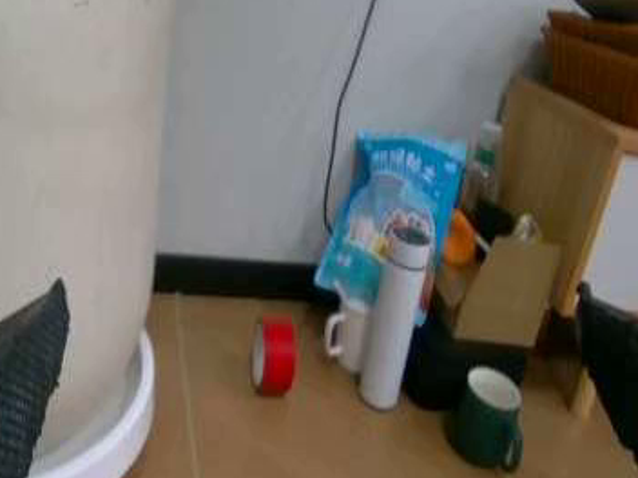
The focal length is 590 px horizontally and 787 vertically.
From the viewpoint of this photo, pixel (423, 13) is 104.8cm away.
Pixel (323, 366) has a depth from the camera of 98.4cm.
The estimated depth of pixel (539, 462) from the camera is 91.8cm.
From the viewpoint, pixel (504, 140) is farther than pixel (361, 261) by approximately 15.0cm.
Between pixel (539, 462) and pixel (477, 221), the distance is 31.7cm.
